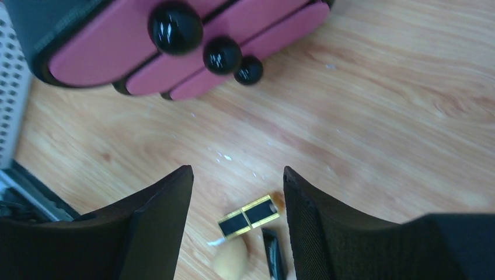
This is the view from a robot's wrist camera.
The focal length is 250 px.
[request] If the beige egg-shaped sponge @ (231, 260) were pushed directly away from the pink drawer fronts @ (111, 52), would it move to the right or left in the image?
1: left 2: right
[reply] 2
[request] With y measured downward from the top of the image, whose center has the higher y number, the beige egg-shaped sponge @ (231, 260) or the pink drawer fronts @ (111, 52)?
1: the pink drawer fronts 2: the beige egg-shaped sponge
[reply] 2
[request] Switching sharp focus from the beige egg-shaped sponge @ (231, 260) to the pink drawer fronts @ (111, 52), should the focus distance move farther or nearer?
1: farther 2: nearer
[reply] 2
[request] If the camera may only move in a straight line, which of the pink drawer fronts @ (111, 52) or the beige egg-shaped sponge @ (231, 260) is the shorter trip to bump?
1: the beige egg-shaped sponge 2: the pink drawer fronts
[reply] 2
